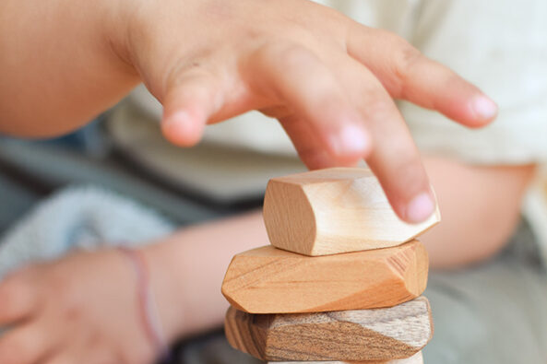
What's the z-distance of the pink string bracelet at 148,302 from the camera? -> 20.8 inches
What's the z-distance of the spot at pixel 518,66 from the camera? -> 21.3 inches
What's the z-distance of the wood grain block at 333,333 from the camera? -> 14.6 inches
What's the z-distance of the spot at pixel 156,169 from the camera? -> 24.7 inches
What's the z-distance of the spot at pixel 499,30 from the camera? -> 21.4 inches
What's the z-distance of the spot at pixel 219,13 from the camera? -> 14.4 inches
